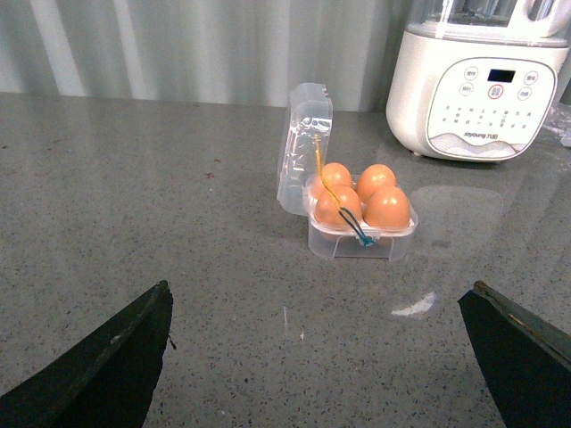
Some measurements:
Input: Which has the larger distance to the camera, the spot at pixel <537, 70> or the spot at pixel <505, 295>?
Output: The spot at pixel <537, 70>.
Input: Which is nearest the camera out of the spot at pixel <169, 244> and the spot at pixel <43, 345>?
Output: The spot at pixel <43, 345>.
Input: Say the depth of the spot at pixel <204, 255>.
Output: 324 mm.
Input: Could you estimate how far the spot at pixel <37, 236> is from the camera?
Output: 336 mm.
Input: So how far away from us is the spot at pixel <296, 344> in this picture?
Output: 248 mm.
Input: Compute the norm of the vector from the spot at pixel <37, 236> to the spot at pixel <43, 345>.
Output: 141 mm.
